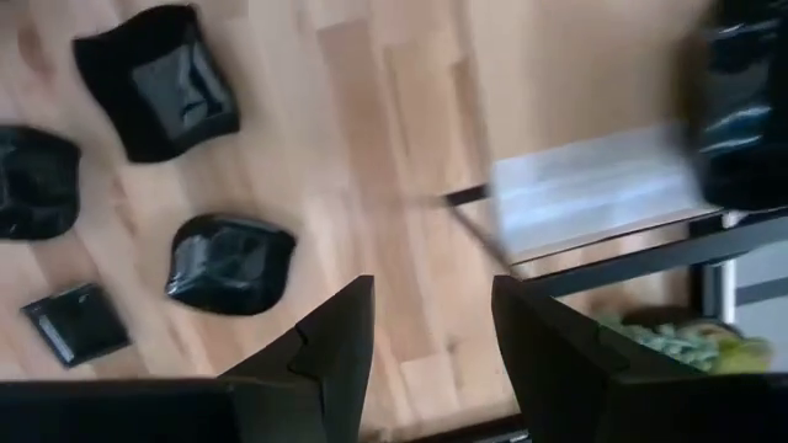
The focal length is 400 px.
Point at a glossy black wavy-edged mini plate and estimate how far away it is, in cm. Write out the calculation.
Pixel: (145, 63)
Endpoints: (102, 107), (215, 60)
Size in the image = sqrt((215 - 102)^2 + (107 - 60)^2) = 122 px
Actual size ≈ 8.1 cm
Distance = focal length * actual size / size in the image = 400 * 8.1 / 122 = 26.6 cm
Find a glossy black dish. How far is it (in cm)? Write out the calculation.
Pixel: (40, 158)
Endpoints: (40, 131), (40, 239)
Size in the image = 239 - 131 = 108 px
Actual size ≈ 7.9 cm
Distance = focal length * actual size / size in the image = 400 * 7.9 / 108 = 29.3 cm
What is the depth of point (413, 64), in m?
0.296
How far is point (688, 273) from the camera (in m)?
0.366
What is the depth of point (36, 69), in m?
0.277
